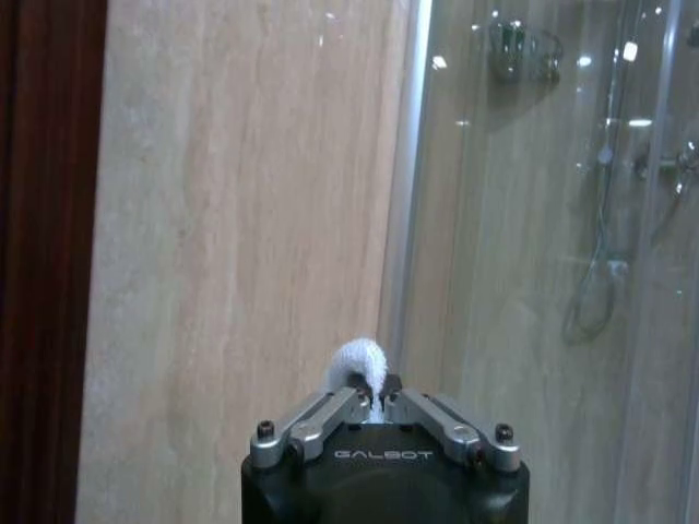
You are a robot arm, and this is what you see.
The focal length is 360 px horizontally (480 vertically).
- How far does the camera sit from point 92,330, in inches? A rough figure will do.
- 9in
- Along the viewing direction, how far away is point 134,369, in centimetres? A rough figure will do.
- 26cm
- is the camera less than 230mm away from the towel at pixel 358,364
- yep
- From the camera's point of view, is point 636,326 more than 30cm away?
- yep
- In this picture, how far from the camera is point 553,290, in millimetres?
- 505mm
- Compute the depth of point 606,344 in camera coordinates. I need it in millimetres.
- 470mm
